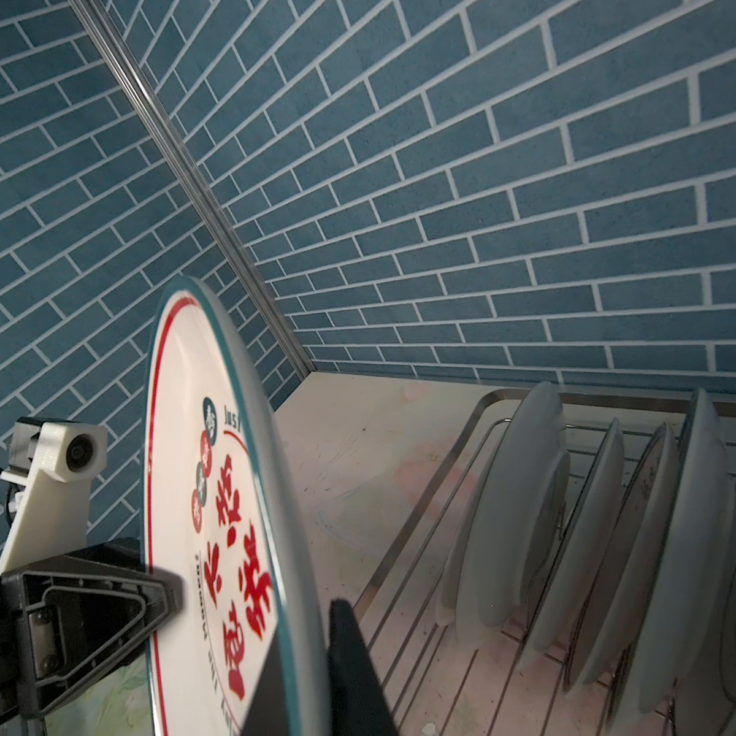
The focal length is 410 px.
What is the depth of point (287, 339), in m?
0.970
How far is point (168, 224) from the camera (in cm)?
80.5
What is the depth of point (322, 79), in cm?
52.2
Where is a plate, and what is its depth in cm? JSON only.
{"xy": [606, 630], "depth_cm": 21.7}
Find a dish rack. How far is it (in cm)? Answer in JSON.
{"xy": [455, 691], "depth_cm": 36.0}
